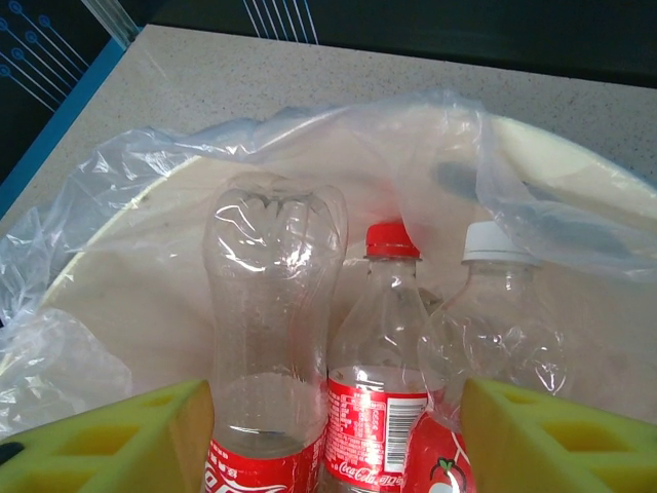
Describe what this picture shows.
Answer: A gripper with two yellow-green fingers is over a round, pale bin lined with a clear plastic bag, which holds three clear plastic bottles with red labels.
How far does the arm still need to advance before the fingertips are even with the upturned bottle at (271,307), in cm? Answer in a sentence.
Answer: The remaining forward travel before the fingers are even with the upturned bottle at (271,307) is 8.2 centimetres.
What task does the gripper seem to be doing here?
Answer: Picking up or sorting empty bottles
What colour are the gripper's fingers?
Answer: Yellow-green
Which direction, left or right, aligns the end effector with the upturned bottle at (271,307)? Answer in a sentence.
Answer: For alignment with the upturned bottle at (271,307), the direction of travel is left.
